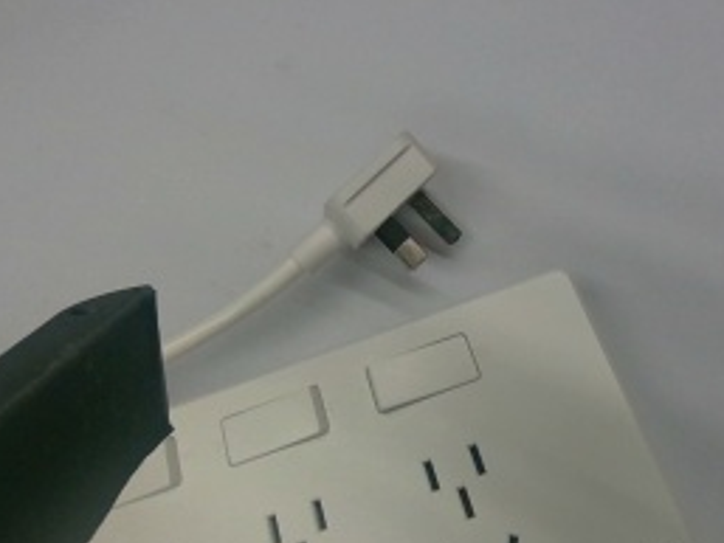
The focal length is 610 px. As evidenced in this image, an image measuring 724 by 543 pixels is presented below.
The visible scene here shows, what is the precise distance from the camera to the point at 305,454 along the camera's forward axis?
0.542ft

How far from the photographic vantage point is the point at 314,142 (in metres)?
0.230

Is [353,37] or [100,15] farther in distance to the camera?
[100,15]

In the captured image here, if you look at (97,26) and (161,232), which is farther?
(97,26)

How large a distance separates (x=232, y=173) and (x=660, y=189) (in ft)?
0.497

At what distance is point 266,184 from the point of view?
228mm

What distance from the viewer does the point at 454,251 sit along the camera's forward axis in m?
0.201

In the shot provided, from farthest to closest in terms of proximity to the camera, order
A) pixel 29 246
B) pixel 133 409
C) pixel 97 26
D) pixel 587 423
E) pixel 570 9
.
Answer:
pixel 97 26
pixel 29 246
pixel 570 9
pixel 587 423
pixel 133 409

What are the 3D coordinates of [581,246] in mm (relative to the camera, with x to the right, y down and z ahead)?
(70, -8, 191)

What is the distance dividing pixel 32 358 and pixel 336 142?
6.62 inches

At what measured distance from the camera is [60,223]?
0.245 metres

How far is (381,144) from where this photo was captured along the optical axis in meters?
0.222

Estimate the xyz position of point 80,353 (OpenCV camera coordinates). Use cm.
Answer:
(-3.3, 1.0, 7.4)

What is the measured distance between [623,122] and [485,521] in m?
0.138

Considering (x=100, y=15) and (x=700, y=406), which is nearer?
(x=700, y=406)

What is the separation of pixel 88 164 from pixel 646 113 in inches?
8.37

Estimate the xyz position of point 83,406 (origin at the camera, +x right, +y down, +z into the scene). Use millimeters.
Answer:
(-33, 16, 74)

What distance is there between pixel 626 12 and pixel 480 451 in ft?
0.552

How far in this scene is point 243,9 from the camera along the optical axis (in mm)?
263

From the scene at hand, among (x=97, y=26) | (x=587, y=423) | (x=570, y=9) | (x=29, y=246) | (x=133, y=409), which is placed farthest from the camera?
(x=97, y=26)

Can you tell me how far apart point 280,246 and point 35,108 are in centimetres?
13.9

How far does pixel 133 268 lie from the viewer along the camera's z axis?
0.229 m

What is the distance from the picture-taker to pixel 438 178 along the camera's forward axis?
21.2cm
